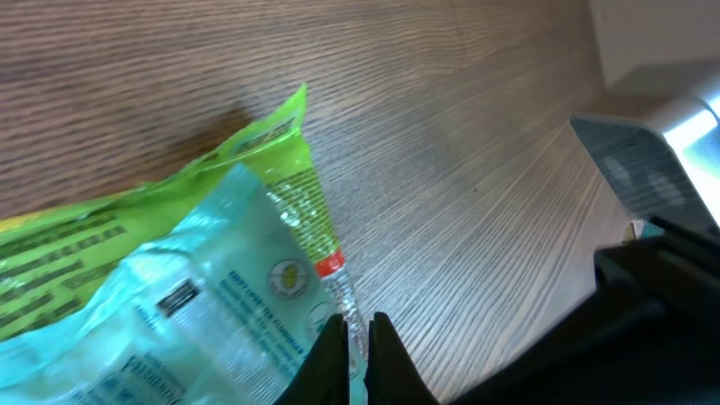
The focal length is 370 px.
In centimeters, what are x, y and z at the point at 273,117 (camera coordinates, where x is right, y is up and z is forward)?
(-3.5, 3.5, 14.7)

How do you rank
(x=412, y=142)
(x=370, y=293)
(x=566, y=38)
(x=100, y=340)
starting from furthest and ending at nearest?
(x=566, y=38) → (x=412, y=142) → (x=370, y=293) → (x=100, y=340)

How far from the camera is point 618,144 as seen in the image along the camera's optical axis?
90 mm

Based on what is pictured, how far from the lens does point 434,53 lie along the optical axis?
0.274 metres

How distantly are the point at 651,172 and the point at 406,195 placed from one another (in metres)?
0.158

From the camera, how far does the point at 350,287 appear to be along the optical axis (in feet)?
0.609

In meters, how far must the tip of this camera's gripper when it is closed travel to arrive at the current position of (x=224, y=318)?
0.038

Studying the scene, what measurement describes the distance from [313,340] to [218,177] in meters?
0.066

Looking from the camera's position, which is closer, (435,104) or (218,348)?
(218,348)

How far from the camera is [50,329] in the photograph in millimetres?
91

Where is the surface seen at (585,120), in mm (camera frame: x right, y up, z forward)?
(60, 22, 97)

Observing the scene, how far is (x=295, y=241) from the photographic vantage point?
0.377 feet

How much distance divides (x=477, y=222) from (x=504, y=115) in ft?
0.392

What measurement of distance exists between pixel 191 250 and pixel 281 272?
1.04 inches

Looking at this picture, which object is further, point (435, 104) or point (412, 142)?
point (435, 104)

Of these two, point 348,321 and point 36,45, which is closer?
point 36,45

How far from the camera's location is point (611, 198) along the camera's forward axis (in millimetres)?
626

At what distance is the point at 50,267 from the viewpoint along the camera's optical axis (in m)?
0.094

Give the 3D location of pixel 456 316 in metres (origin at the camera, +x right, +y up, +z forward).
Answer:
(0.070, -0.083, 0.270)

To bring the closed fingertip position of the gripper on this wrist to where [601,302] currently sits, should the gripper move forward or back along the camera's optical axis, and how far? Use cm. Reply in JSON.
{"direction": "forward", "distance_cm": 1.7}

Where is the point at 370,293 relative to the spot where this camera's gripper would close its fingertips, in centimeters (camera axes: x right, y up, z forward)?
(0.7, -1.8, 11.5)

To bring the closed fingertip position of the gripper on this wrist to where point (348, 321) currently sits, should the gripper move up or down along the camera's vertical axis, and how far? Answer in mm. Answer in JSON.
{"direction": "down", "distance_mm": 23}

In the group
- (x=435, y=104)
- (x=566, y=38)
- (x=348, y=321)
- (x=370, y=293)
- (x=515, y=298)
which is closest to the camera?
(x=348, y=321)

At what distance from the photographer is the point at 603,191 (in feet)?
1.925

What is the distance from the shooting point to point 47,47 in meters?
0.118

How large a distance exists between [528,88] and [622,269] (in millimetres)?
327

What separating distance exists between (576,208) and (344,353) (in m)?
0.503
